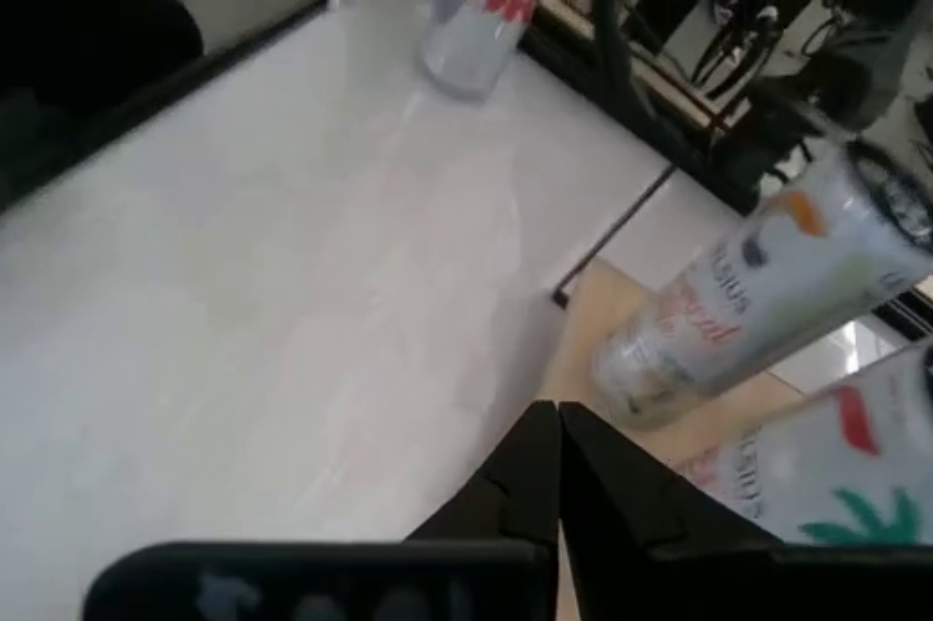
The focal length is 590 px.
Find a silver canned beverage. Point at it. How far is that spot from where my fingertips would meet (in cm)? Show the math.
Where the fingertips would meet: at (559, 427), depth ≈ 10.9 cm
Silver canned beverage: at (849, 236), depth ≈ 19.3 cm
Forward = object depth - fingertip depth = 19.3 - 10.9 = 8.4 cm
Right of the fingertips ≈ 10.5 cm
Down from the fingertips ≈ -4.9 cm
Total distance = √(forward² + right² + down²) = √(8.4² + 10.5² + (-4.9)²) = 14.3 cm
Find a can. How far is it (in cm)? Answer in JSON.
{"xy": [914, 458], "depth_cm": 14.0}
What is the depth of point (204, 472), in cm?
24.0
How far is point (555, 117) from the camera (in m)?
0.51
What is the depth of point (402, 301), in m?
0.33
